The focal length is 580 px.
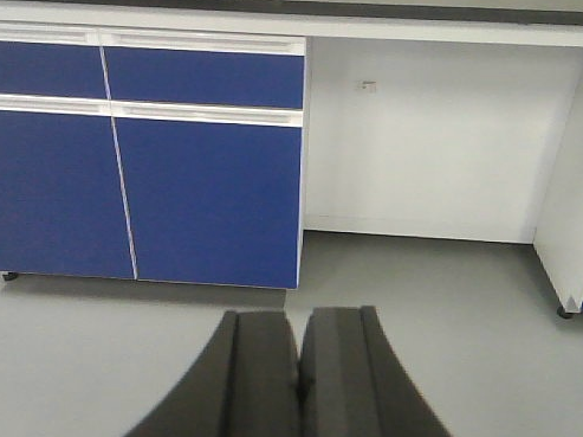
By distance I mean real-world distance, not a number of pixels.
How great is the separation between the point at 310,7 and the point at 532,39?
0.392 metres

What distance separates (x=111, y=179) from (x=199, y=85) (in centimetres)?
30.2

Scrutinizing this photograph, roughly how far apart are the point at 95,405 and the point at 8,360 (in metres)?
0.251

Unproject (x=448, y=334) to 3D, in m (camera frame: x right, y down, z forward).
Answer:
(0.370, 0.273, 1.376)

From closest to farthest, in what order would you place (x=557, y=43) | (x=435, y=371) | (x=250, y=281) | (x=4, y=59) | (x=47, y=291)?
(x=557, y=43), (x=4, y=59), (x=435, y=371), (x=250, y=281), (x=47, y=291)

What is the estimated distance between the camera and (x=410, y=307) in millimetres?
1454

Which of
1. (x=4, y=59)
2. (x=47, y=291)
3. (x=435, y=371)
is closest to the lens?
(x=4, y=59)

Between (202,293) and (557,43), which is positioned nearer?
(557,43)

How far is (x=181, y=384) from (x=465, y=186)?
157.4 centimetres

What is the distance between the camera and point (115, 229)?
1.333 metres

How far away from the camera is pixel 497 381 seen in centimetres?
125.9

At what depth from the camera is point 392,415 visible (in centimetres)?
8.3

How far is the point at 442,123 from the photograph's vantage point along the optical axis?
1.492 meters

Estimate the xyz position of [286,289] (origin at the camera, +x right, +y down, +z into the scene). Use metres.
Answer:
(-0.012, 0.183, 1.499)

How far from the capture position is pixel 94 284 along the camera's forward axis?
1.507 meters

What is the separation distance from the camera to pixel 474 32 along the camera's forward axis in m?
1.014

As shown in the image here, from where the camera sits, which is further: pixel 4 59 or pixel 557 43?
pixel 4 59

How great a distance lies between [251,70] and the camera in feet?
3.628

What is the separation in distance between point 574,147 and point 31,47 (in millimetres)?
1225

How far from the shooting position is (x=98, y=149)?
4.030 feet

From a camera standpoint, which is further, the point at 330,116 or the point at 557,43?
the point at 330,116

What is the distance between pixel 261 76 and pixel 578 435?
3.061 ft

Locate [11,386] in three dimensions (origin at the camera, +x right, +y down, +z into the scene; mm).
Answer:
(-585, 350, 1235)
